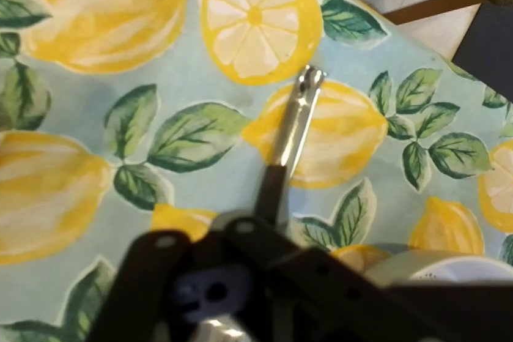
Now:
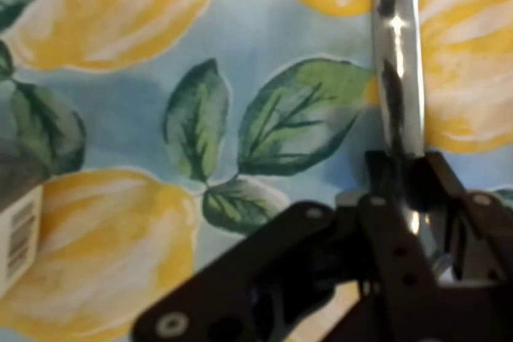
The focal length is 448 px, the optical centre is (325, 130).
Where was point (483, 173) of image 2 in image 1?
[303, 203]
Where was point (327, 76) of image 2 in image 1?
[221, 115]
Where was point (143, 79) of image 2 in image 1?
[104, 84]
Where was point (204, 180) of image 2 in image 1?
[122, 158]
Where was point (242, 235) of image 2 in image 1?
[133, 205]
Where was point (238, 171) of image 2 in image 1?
[146, 160]
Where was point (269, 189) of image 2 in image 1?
[163, 178]
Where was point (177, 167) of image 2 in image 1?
[107, 145]
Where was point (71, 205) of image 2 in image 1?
[18, 153]
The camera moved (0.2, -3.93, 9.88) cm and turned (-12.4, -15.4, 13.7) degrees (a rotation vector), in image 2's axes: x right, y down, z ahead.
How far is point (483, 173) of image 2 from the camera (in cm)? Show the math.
In image 1: (303, 203)
Lens distortion: small
Corrected for the turn = (303, 203) rotated by (12.4, 15.4, -13.7) degrees = (431, 95)
Parallax in y = 95 - 173 = -78 px
Pixels from centre = 95 - 130 = -35 px
Depth = (focal length × move down - pixels from centre × move ahead) / parallax = (448 × (-3.93) - (-35) × 9.88) / (-78) = (-1760.64 - (-345.8)) / (-78) = -1414.84 / (-78) = 18.1 cm
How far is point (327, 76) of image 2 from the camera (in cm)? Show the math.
In image 1: (221, 115)
Lens distortion: small
Corrected for the turn = (221, 115) rotated by (12.4, 15.4, -13.7) degrees = (329, 29)
Parallax in y = 29 - 76 = -47 px
Pixels from centre = 29 - 130 = -101 px
Depth = (focal length × move down - pixels from centre × move ahead) / parallax = (448 × (-3.93) - (-101) × 9.88) / (-47) = (-1760.64 - (-997.88)) / (-47) = -762.76 / (-47) = 16.2 cm
